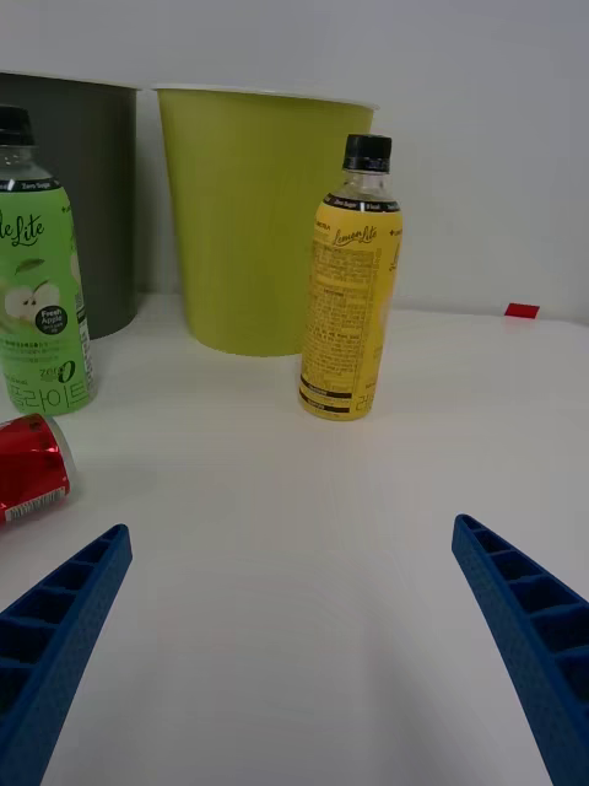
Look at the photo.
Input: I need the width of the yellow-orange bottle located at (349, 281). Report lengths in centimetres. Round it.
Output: 6 centimetres
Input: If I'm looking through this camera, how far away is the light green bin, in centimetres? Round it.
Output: 41 centimetres
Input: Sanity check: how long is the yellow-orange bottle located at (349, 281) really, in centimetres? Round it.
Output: 20 centimetres
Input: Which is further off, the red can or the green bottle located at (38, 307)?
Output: the green bottle
